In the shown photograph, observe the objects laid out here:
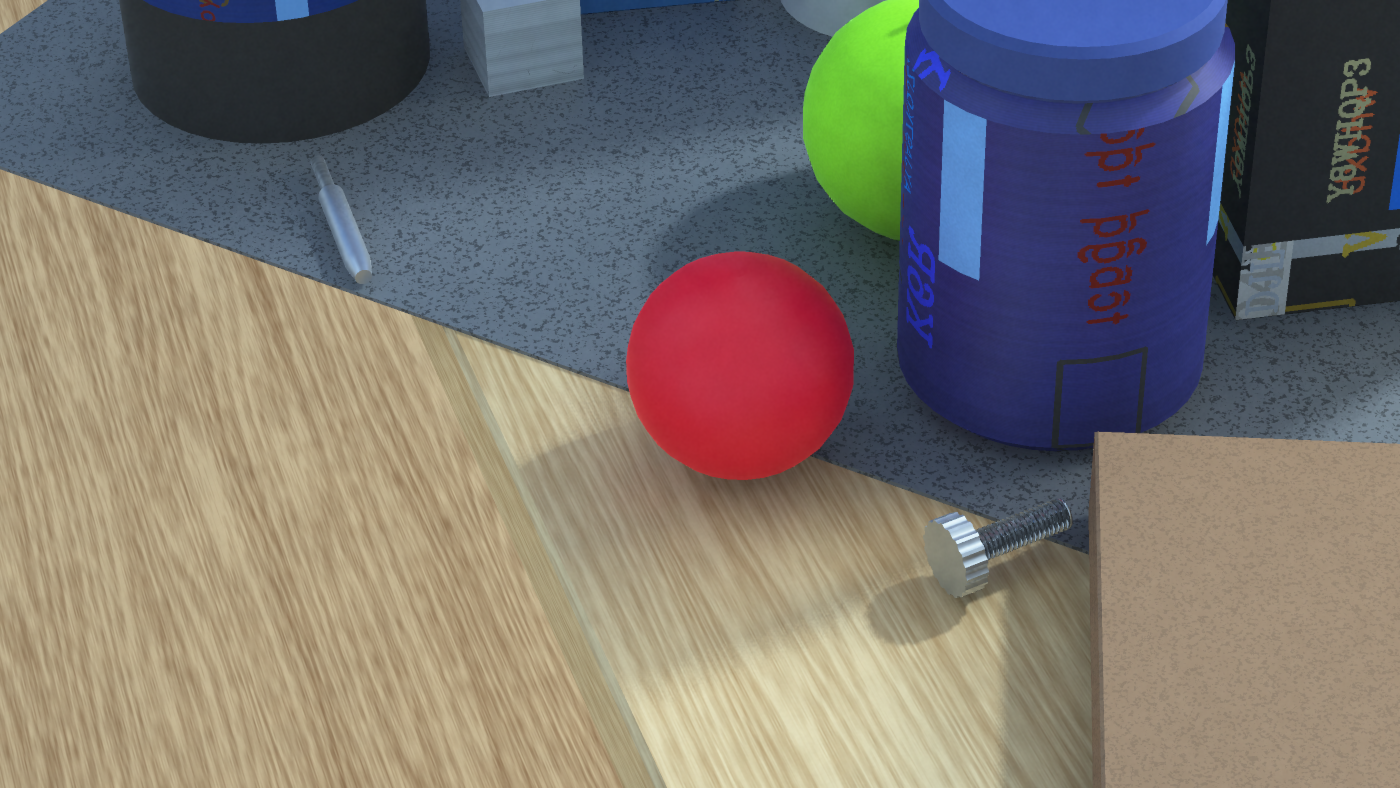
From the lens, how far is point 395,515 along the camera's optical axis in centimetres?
218.1

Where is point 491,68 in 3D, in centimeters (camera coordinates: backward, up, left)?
(-88.2, 9.4, 6.0)

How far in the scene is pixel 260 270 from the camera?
2.416 m

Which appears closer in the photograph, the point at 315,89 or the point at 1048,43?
the point at 1048,43

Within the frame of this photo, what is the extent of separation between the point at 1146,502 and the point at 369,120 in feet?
0.934

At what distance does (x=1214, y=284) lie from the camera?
810 mm

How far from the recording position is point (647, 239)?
831 millimetres

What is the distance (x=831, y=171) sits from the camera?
804mm

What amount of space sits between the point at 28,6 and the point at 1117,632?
2215 millimetres

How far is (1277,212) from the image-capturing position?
777mm

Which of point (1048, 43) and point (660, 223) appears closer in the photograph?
point (1048, 43)

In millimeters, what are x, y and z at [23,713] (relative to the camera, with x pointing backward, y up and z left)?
(-2032, -212, 448)

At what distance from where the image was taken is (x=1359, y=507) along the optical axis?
699 millimetres

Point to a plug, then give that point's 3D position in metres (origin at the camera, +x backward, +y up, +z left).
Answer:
(342, 224), at (-0.827, 0.046, 0.096)

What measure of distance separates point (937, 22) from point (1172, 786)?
18.5 centimetres

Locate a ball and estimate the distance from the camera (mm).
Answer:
(740,365), 715 mm

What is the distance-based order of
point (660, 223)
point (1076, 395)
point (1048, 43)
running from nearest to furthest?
point (1048, 43) < point (1076, 395) < point (660, 223)

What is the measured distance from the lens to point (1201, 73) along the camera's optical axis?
0.704 meters

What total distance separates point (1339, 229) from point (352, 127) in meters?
0.281
